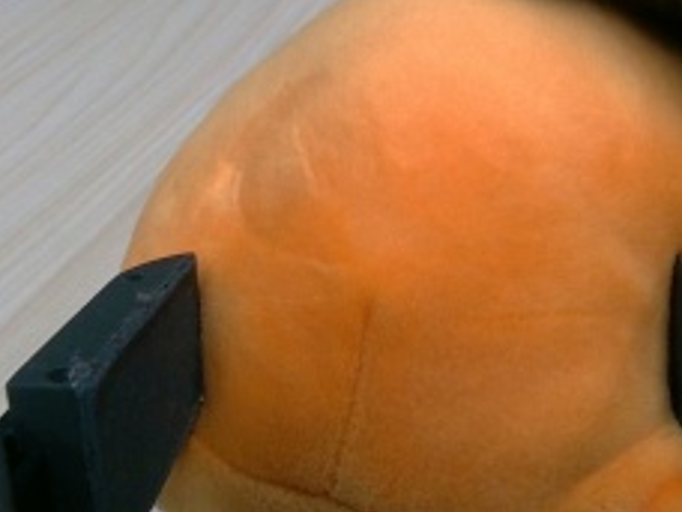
Q1. What is the distance between the camera and point (510, 465)?
a. 15.6 centimeters
b. 8.1 centimeters
A1. b

Q2. Estimate the distance from the camera to point (539, 64).
a. 8.7 centimeters
b. 3.4 centimeters
c. 5.4 centimeters
A2. a

Q3. Find the depth of point (429, 244).
a. 8.3 centimeters
b. 14.6 centimeters
A3. a

Q4. Give the depth of point (351, 363) relative to the camera.
a. 14.7 centimeters
b. 8.5 centimeters
c. 4.9 centimeters
A4. b

Q5. I'd like the distance from the camera to point (474, 163).
a. 8.3 centimeters
b. 3.6 centimeters
c. 5.5 centimeters
d. 2.4 centimeters
A5. a

Q6. How far off is point (605, 79) from whoever took this picture?
a. 12.4 centimeters
b. 8.6 centimeters
c. 26.1 centimeters
d. 18.0 centimeters
A6. b

